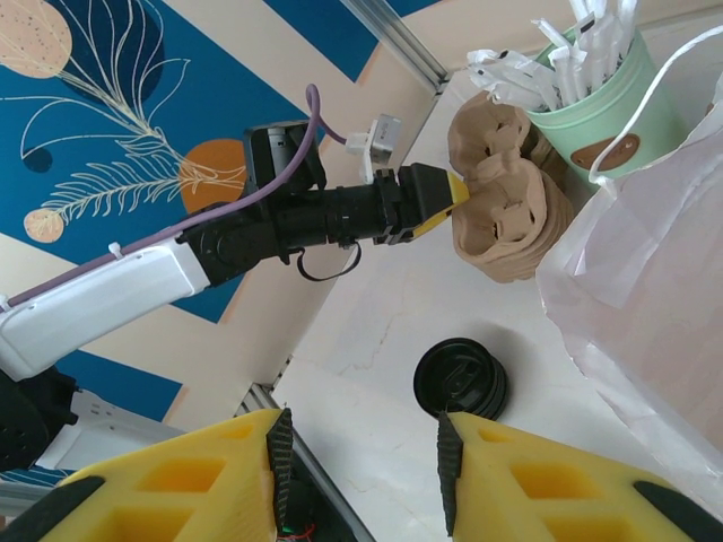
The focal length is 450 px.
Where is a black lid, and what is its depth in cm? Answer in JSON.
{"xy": [460, 377], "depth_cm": 47.2}
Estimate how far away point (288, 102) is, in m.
0.788
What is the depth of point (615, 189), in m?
0.189
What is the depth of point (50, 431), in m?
0.387
